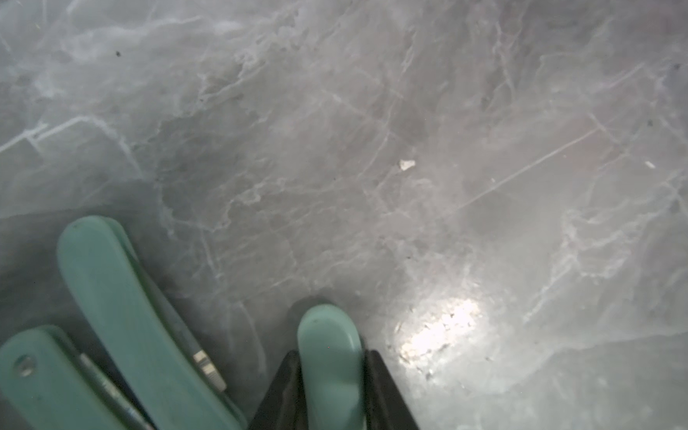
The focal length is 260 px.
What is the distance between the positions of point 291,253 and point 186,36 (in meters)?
0.086

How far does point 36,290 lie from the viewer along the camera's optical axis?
0.280 ft

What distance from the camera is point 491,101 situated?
100mm

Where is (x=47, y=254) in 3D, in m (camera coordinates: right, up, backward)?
(-0.104, -0.013, -0.087)

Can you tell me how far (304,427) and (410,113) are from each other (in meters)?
0.107

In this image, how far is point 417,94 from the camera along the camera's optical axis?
0.099 metres

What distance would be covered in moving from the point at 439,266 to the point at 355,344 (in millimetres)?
40

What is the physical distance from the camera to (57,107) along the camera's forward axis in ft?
0.303

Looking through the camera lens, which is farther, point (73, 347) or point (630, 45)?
point (630, 45)

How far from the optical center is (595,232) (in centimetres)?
9.8

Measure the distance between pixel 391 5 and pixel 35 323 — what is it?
16.5 cm

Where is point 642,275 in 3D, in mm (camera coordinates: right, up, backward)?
(109, -20, -98)

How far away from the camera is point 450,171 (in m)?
0.097

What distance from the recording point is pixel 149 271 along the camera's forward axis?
88 millimetres

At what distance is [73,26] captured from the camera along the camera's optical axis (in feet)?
0.311

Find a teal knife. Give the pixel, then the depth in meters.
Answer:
(330, 336), 0.078 meters
